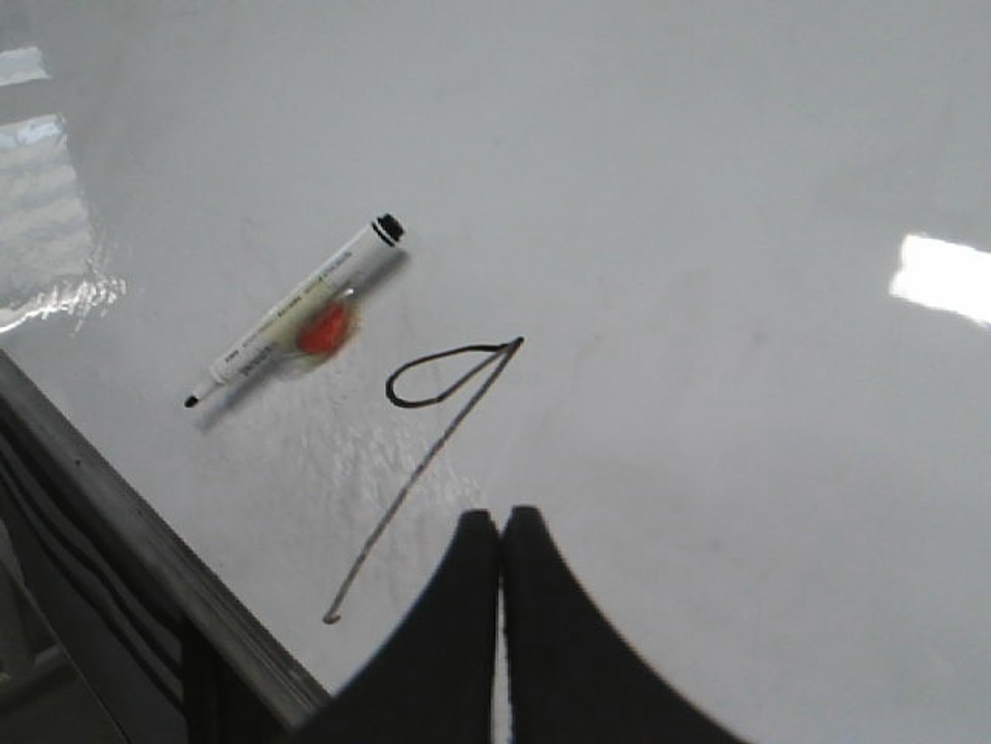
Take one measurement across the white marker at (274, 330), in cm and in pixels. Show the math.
True span ≈ 14.5 cm
Endpoints: (186, 406), (400, 225)
Span in pixels = √((400 - 186)² + (406 - 225)²) = 280 px
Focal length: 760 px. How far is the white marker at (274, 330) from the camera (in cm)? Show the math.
Depth = focal length × true span / span in pixels = 760 × 14.5 / 280 = 39.4 cm
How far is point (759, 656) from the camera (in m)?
0.25
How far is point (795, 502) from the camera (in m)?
0.26
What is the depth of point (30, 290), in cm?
50.9
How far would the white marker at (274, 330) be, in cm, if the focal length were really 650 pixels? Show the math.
Depth = focal length × true span / span in pixels = 650 × 14.5 / 280 = 33.7 cm
